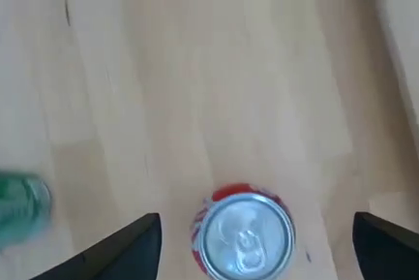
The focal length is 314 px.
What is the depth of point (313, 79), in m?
0.308
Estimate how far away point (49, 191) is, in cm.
28.6
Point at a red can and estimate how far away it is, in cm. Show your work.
Pixel: (244, 240)
Edge pixels: (199, 220), (290, 258)
Span in the image = √((290 - 199)² + (258 - 220)²) = 99 px
Real span ≈ 5.6 cm
Depth = focal length × real span / span in the image = 314 × 5.6 / 99 = 17.8 cm
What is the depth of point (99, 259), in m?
0.070
